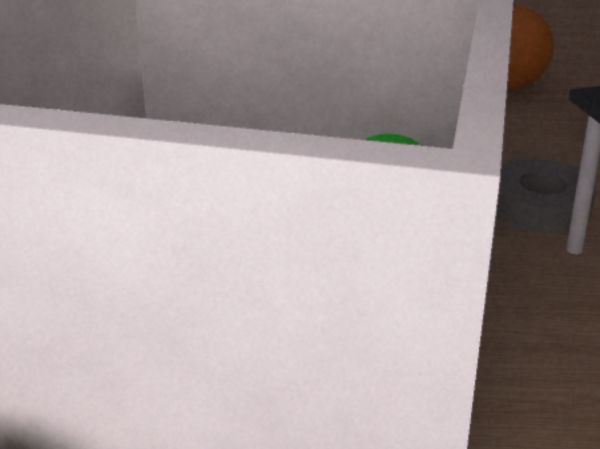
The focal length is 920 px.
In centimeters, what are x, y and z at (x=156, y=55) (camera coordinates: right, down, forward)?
(-10.1, -11.9, 63.7)

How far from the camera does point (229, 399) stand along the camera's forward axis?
278 mm

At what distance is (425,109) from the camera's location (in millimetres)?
614

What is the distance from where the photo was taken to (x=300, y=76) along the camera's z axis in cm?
62.1

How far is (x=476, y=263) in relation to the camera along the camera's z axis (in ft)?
0.77

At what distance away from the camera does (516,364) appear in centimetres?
49.7

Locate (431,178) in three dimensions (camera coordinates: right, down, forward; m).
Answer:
(0.032, -0.011, 0.224)

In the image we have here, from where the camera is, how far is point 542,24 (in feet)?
2.54

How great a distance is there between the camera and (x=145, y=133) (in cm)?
24.0

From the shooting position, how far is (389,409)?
26.6 cm

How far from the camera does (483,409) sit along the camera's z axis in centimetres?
46.8
